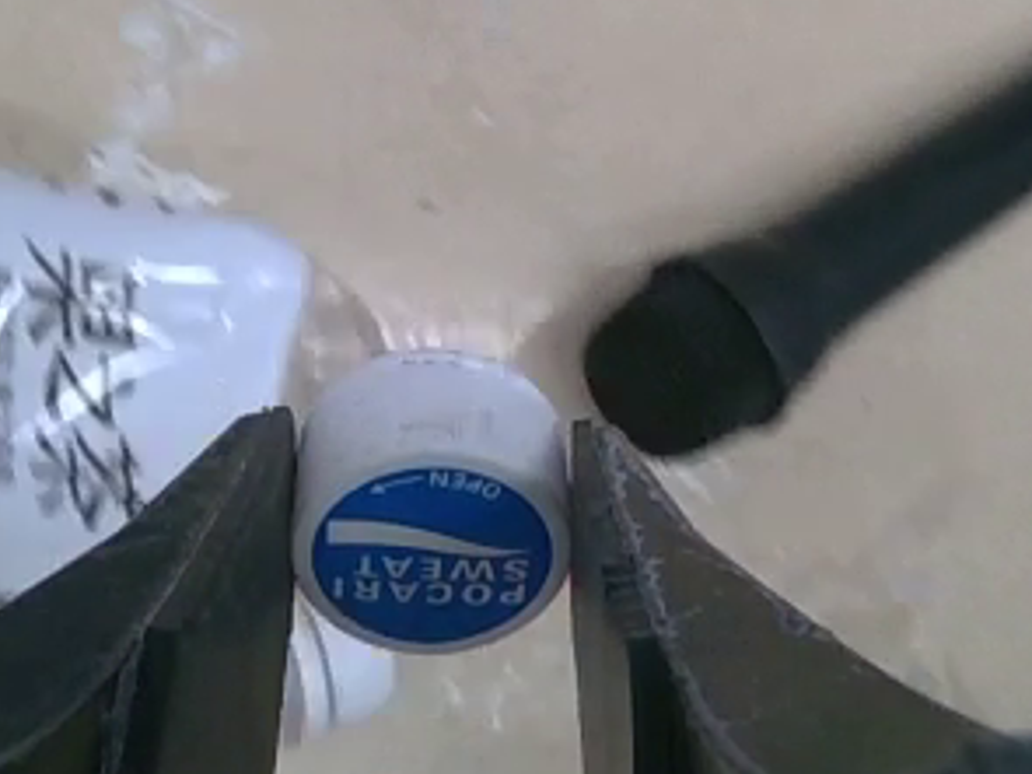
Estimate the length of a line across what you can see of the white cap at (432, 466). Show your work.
Actual size ≈ 3.2 cm
Edges: (432, 355), (432, 653)
Apparent size = 653 - 355 = 298 px
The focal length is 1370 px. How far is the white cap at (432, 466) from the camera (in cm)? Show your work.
Distance from the camera = focal length * actual size / apparent size = 1370 * 3.2 / 298 = 14.7 cm
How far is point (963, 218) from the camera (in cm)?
36.8
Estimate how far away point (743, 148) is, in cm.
38.1
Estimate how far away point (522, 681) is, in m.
0.340
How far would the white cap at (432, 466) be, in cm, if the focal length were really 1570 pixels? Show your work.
Distance from the camera = focal length * actual size / apparent size = 1570 * 3.2 / 298 = 16.9 cm
